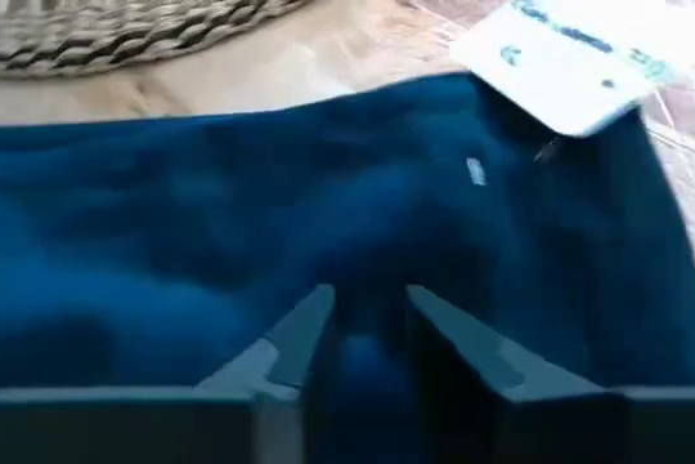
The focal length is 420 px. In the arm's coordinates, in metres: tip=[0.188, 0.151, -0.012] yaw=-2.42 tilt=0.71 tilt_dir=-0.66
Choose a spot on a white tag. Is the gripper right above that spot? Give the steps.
White tag: at (560, 52)
Going straight down, the gripper lands at: (374, 307)
Gap right in the image ≈ 0.061 m
Gap up in the image ≈ 0.080 m
Image right, in the arm's axes = (cos(yaw), sin(yaw)) = (cos(-2.42), sin(-2.42)) = (-0.751, -0.661)
Image up, in the arm's axes = (-sin(yaw), cos(yaw)) = (0.661, -0.751)
Move = gap right × image right + gap up × image up = 0.061 × (-0.751, -0.661) + 0.080 × (0.661, -0.751) = (0.007, -0.100) m
Goal = tip + move = (0.188, 0.151) + (0.007, -0.100) = (0.195, 0.051) m
Length of the move = √(0.007² + (-0.100)²) = 0.100 m
Lined up (within 0.02 m)? 0.100 ≥ 0.02, so no
